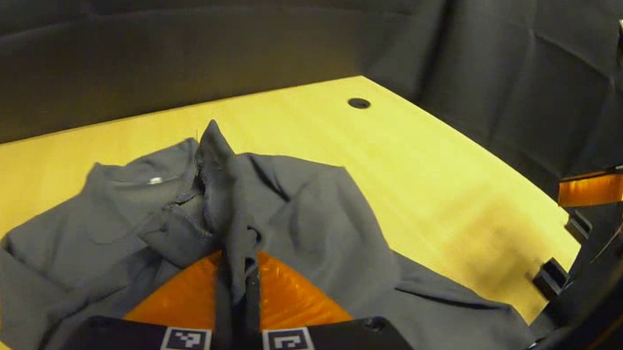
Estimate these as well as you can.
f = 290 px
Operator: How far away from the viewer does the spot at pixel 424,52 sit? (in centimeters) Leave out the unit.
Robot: 71.2
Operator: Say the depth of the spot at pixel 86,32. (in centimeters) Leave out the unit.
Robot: 27.8
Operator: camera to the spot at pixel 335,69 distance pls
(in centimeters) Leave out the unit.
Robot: 64.2
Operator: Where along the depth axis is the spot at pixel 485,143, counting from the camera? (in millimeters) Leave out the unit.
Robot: 748
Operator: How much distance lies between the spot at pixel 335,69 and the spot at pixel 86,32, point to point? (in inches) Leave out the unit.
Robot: 21.3
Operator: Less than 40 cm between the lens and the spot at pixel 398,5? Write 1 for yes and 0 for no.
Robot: 0
